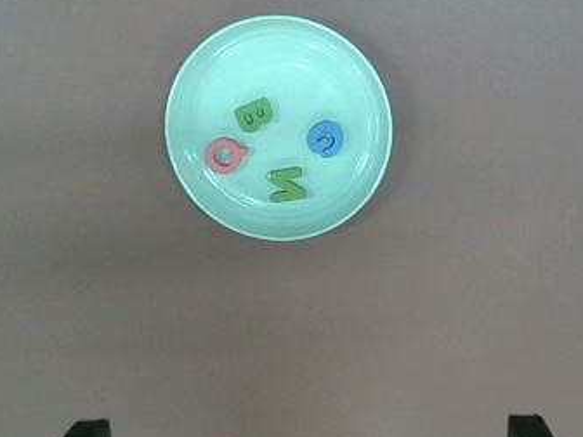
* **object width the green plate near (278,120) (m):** 0.197
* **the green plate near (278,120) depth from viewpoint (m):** 0.606
